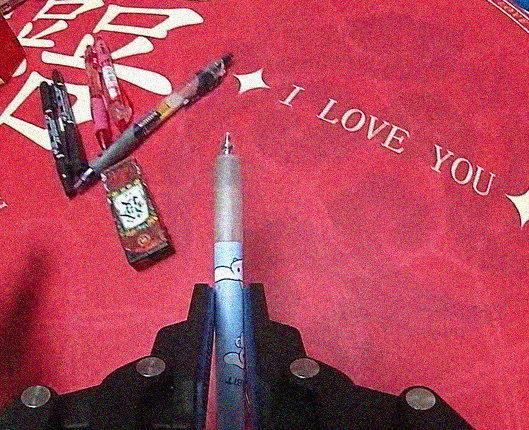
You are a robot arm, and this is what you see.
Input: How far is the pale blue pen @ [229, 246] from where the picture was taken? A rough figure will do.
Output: Roughly 5in.
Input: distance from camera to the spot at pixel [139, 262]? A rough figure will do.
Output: Roughly 7in.
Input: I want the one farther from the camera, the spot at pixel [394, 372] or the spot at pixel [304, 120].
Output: The spot at pixel [304, 120].
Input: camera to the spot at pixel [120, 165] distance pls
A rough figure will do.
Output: Roughly 8in.
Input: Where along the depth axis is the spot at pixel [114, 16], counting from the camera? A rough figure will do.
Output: Roughly 13in.
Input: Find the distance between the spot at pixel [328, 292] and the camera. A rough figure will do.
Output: Roughly 7in.
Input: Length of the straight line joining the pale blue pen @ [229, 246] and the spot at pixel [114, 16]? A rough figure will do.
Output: Roughly 13in.
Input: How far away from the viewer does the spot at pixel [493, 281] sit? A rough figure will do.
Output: Roughly 6in.
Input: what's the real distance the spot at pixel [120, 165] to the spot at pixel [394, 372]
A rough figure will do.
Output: Roughly 7in.
